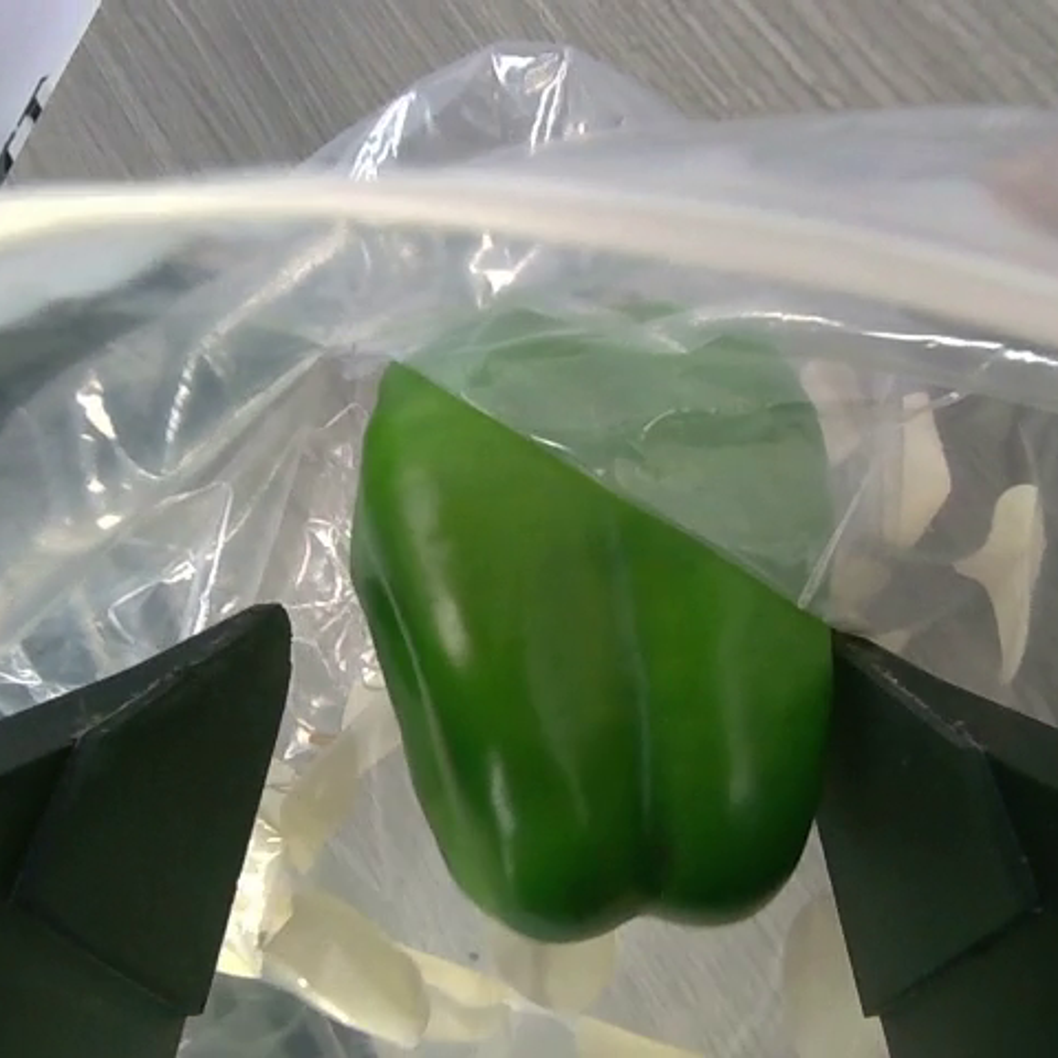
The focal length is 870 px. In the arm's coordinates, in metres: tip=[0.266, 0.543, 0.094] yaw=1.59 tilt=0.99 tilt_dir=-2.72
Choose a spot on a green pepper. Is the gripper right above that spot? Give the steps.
Green pepper: at (589, 662)
Where the gripper would land: (531, 632)
Gap right in the picture: about 0.026 m
Gap up in the picture: about 0.001 m
Picture right, in the arm's axes = (cos(yaw), sin(yaw)) = (cos(1.59), sin(1.59)) = (-0.019, 1.000)
Picture up, in the arm's axes = (-sin(yaw), cos(yaw)) = (-1.000, -0.019)
Move = gap right * picture right + gap up * picture up = 0.026 * (-0.019, 1.000) + 0.001 * (-1.000, -0.019) = (-0.001, 0.026) m
New position = tip + move = (0.266, 0.543) + (-0.001, 0.026) = (0.265, 0.569) m
Length of the move = sqrt((-0.001)^2 + 0.026^2) = 0.026 m
Lined up (within 0.02 m)? 0.026 >= 0.02, so no
